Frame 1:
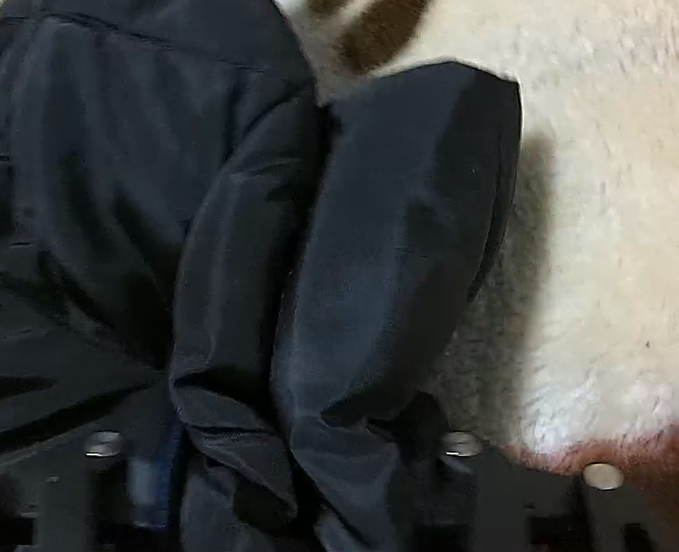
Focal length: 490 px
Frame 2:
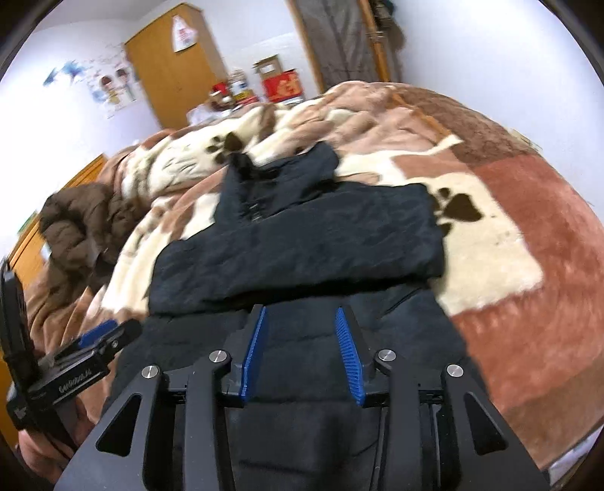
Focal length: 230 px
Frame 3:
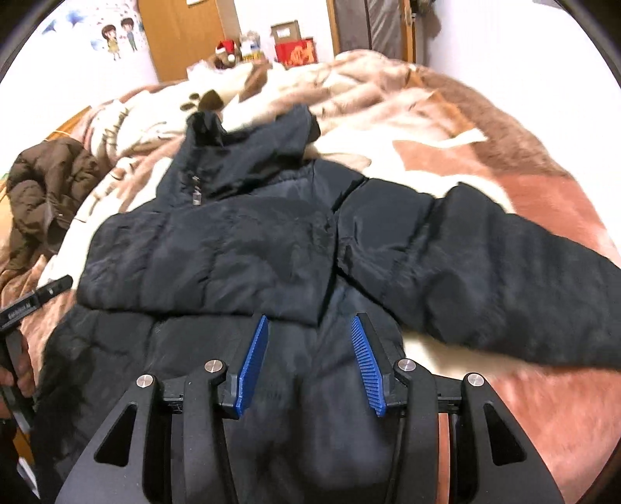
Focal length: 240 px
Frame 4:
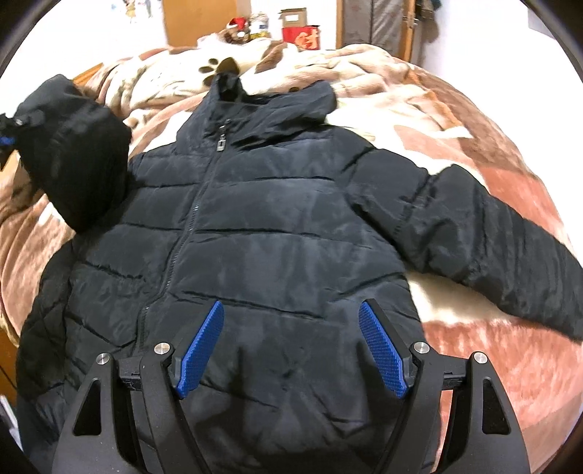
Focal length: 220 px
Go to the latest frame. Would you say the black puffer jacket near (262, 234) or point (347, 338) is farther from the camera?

The black puffer jacket near (262, 234) is further.

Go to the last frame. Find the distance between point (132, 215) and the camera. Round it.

I'd say 26 cm.

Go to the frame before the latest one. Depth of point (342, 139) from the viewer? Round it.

It's about 40 cm away.

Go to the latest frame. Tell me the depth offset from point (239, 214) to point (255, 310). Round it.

-7 cm, approximately.

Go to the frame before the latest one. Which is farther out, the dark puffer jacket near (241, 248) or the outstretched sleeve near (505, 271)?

the dark puffer jacket

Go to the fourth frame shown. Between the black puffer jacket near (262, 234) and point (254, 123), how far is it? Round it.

That's roughly 20 cm.

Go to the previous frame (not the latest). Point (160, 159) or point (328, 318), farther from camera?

Point (160, 159), it's more distant.

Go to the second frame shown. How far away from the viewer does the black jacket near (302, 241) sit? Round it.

The camera is 30 cm from the black jacket near (302, 241).

